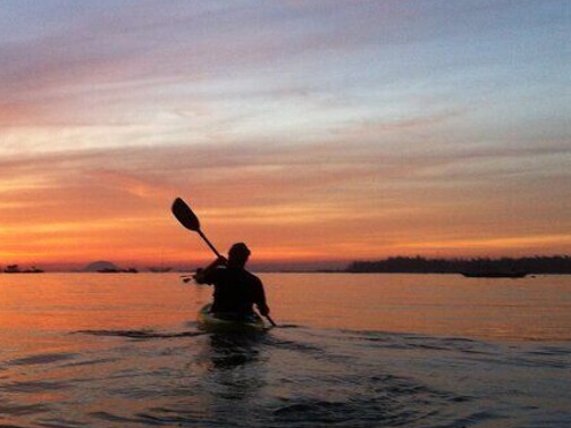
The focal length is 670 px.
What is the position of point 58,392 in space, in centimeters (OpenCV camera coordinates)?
(-362, 285, 1046)

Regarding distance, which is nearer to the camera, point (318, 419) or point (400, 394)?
point (318, 419)

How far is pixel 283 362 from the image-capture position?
13.8 m

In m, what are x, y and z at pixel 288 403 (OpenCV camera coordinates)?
(0.02, 2.72, 9.83)

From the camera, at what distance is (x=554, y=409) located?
10.5 m

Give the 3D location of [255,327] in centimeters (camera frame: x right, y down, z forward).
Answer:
(-85, 312, 1859)

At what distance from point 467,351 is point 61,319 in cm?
1724

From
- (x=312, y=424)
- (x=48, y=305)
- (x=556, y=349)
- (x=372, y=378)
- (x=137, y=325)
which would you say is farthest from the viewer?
(x=48, y=305)

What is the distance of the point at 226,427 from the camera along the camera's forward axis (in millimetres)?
8335

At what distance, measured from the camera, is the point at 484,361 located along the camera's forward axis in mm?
15782

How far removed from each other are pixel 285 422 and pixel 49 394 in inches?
157

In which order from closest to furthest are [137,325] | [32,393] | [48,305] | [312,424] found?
[312,424], [32,393], [137,325], [48,305]

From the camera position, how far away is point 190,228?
22391 mm

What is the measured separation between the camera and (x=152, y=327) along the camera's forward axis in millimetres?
23000

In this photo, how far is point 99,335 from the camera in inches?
792

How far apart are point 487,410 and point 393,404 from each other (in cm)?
133

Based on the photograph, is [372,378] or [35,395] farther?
[372,378]

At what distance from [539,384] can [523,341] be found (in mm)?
8829

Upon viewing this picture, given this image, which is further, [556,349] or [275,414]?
[556,349]

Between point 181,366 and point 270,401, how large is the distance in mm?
3564

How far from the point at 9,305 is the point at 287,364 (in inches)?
1176

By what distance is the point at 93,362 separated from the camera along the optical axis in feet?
45.6

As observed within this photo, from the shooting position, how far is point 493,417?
973 cm
